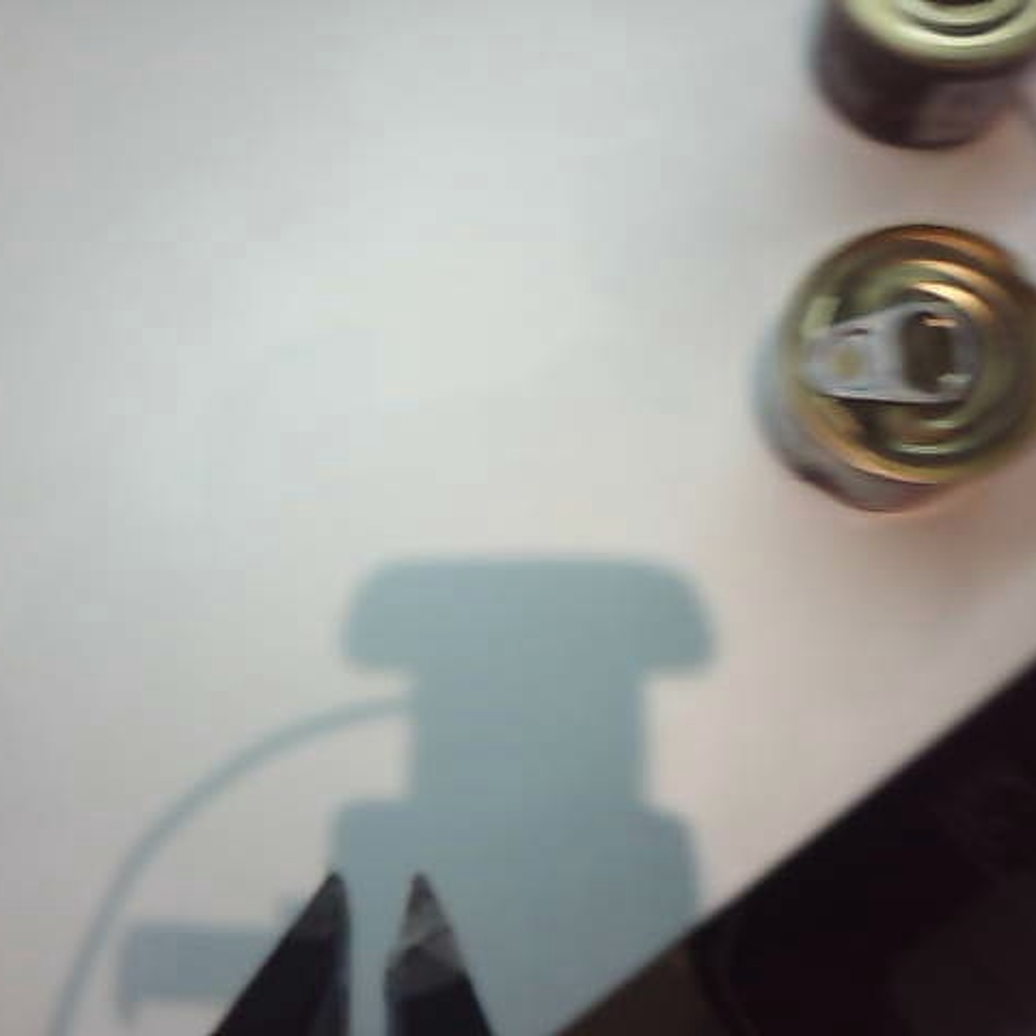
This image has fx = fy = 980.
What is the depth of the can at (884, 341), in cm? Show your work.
True size: about 5.3 cm
Edges: (818, 266), (993, 467)
Size in pixels = sqrt((993 - 818)^2 + (467 - 266)^2) = 267 px
Distance = focal length * true size / size in pixels = 980 * 5.3 / 267 = 19.5 cm
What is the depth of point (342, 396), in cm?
25.7
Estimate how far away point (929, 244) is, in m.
0.199
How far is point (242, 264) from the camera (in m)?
0.268
